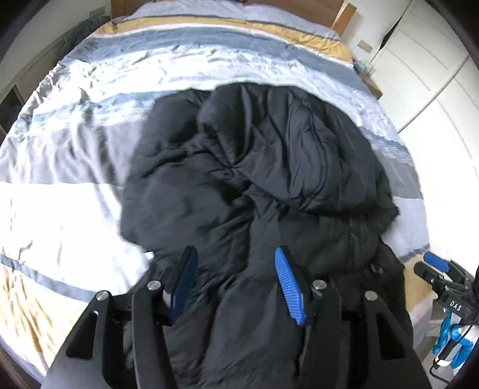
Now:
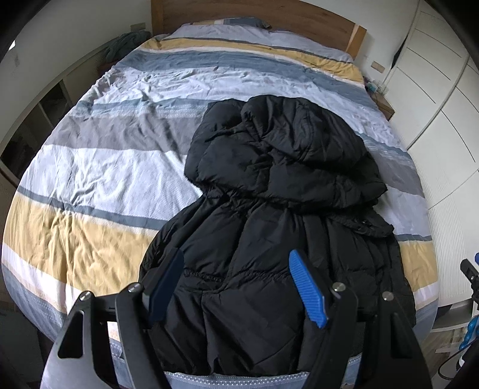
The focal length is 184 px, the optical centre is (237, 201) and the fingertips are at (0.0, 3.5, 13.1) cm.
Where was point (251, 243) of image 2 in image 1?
[228, 343]
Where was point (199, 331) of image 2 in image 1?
out of view
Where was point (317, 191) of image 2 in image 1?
[325, 258]
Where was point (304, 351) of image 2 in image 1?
out of view
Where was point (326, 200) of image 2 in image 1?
[335, 268]
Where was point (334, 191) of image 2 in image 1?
[348, 250]
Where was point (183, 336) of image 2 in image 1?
out of view
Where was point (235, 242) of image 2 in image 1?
[206, 337]
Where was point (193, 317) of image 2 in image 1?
out of view
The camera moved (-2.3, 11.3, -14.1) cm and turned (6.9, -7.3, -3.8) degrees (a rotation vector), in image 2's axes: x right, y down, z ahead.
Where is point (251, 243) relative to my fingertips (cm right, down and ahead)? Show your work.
Match in image 1: (228, 343)
Lens distortion: too large to triangulate
Depth ~ 28.4 cm
Right of the camera = (x - centre x) * depth / focal length = (251 - 237) * 28.4 / 184 = 2.2 cm
Down from the camera = (y - centre y) * depth / focal length = (243 - 201) * 28.4 / 184 = 6.5 cm
From the fingertips = (right, down, depth) - fingertips = (2.2, 6.5, 28.4) - (0.0, 3.5, 13.1) = (2.2, 3.0, 15.3) cm
Between the fingers? no
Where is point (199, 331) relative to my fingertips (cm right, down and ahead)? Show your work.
Match in image 1: out of view, so can't triangulate
Depth ~ 21.5 cm
Right of the camera ~ -5.6 cm
Down from the camera ~ 19.0 cm
From the fingertips = (right, down, depth) - fingertips = (-5.6, 19.0, 21.5) - (0.0, 3.5, 13.1) = (-5.6, 15.5, 8.4) cm
Between the fingers? no
